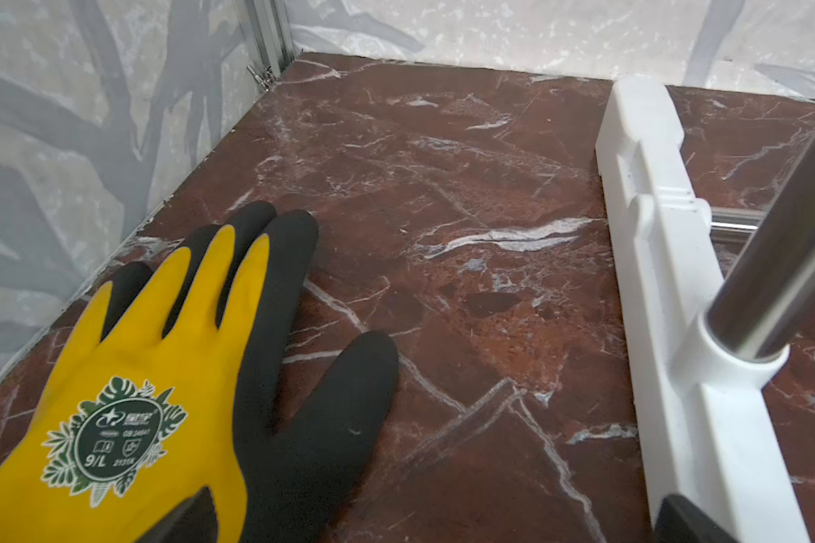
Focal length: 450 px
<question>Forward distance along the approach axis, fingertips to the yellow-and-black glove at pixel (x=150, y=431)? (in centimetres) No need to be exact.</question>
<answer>5 cm</answer>
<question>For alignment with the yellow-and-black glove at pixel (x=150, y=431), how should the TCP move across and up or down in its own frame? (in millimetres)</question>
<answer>Left: 97 mm, down: 31 mm</answer>
